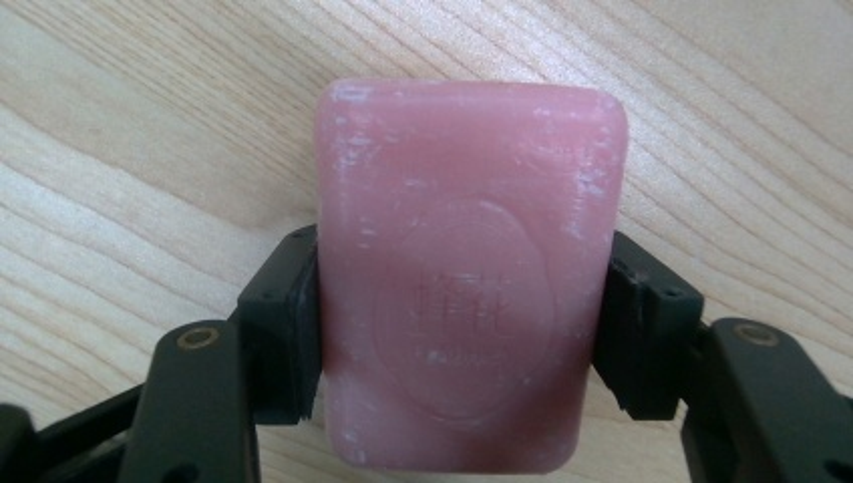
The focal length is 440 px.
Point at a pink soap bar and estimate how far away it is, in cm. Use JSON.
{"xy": [469, 168], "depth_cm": 6.1}
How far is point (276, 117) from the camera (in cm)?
9.4
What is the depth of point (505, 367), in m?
0.071
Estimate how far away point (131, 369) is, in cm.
11.1
